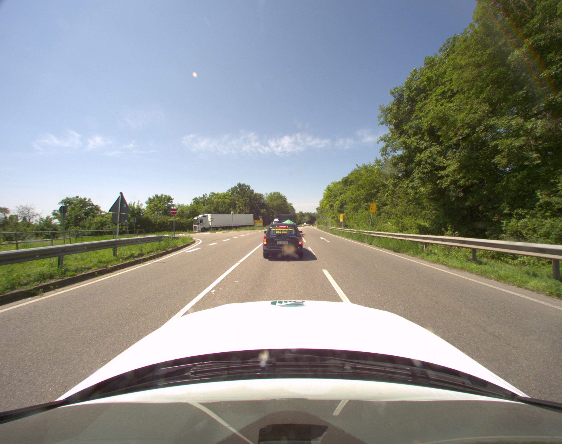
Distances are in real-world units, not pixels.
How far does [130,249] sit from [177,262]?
3.46 m

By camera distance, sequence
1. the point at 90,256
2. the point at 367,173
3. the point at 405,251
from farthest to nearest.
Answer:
the point at 367,173
the point at 405,251
the point at 90,256

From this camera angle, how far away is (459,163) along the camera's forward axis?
8.88m

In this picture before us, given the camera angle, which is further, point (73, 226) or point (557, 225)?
point (73, 226)

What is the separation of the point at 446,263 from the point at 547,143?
6.66 meters

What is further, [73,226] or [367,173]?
[73,226]

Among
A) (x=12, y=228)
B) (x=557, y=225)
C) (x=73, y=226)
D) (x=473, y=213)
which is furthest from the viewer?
(x=12, y=228)

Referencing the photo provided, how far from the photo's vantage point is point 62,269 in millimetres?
5898

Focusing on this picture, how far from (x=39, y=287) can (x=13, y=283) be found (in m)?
0.49

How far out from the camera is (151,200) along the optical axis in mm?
55236

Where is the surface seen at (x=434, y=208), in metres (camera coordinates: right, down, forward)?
(10.30, -0.84, 14.46)

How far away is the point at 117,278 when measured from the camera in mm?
5802

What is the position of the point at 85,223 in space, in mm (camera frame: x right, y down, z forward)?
(-41851, 563, 44229)

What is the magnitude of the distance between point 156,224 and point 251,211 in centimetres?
2910

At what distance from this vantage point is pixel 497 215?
30.3ft

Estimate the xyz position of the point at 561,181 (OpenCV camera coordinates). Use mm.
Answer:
(7971, -1122, 6056)

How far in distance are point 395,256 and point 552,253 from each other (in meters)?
4.53

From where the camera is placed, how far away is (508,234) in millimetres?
7732

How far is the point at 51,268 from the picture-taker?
19.4 ft

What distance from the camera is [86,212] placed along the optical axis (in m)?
48.2

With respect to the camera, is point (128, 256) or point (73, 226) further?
point (73, 226)

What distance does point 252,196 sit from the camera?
229 ft

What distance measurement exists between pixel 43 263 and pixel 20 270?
0.64 meters
